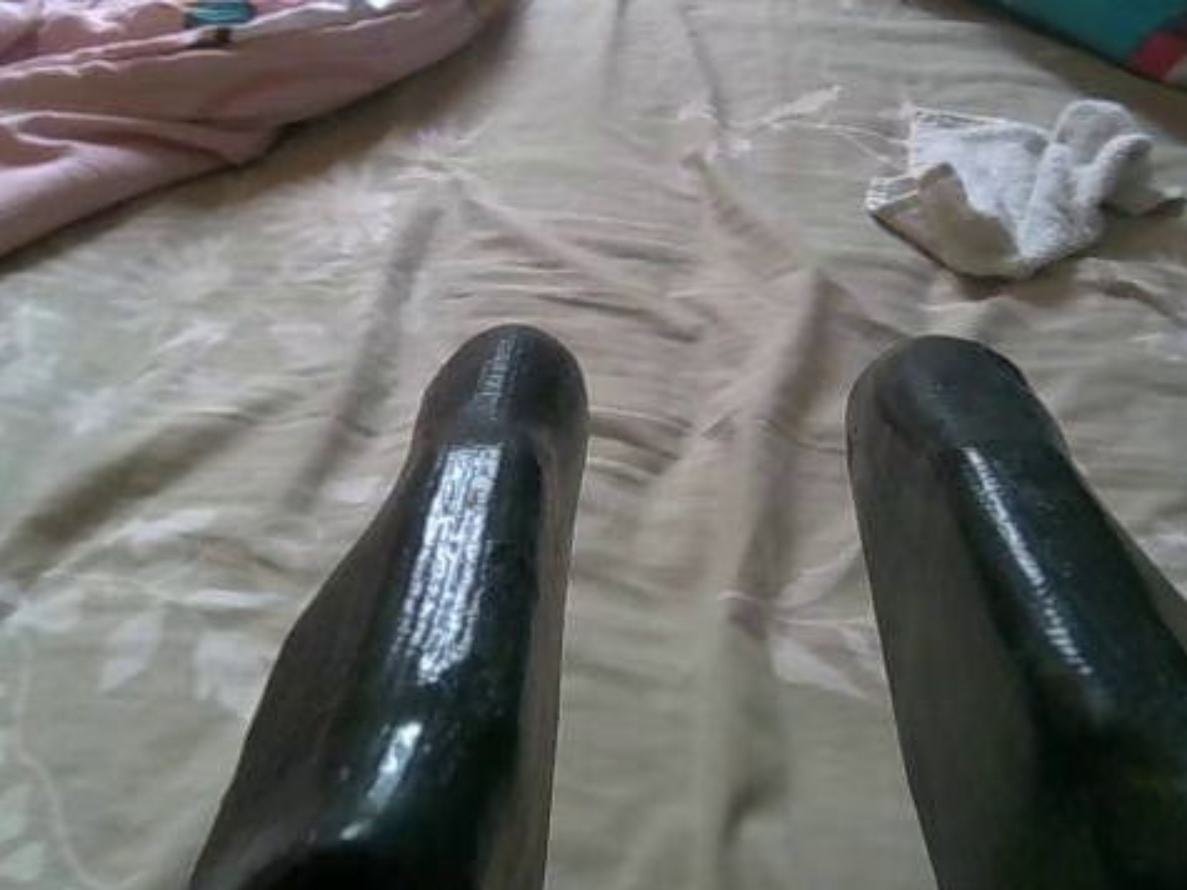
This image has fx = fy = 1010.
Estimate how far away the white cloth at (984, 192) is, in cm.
54.7
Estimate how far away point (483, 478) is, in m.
0.071
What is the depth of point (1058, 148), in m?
0.536
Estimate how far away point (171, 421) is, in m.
0.414
